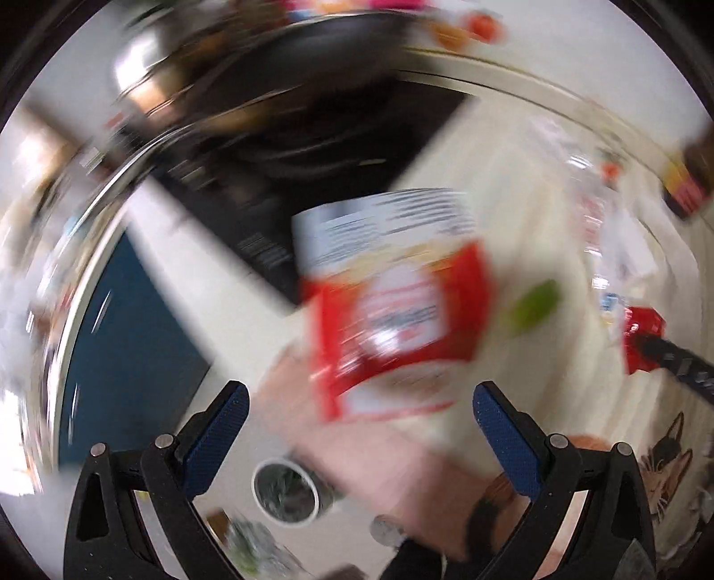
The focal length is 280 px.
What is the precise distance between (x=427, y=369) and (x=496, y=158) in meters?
0.255

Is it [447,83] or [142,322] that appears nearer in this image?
[447,83]

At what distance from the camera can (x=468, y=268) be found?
208 millimetres

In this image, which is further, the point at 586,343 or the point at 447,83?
the point at 447,83

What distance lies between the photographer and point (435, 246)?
0.692ft

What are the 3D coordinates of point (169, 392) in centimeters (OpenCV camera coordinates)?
(-87.0, 41.2, 98.2)

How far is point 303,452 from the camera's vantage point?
214mm

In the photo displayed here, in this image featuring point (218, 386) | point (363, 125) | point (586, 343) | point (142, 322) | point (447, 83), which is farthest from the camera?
point (218, 386)

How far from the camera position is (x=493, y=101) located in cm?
29.9

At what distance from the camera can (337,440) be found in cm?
21.4

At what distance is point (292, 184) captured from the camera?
32.4 cm

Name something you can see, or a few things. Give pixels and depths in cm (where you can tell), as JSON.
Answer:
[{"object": "white trash bin", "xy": [286, 495], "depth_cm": 73.9}, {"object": "pan", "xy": [312, 60]}]

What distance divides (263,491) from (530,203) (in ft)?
3.290

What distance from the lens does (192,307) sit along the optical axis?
310 mm

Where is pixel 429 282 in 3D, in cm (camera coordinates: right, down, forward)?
(5.5, -1.6, 20.9)

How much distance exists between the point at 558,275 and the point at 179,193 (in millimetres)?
616

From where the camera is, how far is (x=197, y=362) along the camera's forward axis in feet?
3.547

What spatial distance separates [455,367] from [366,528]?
0.987 metres
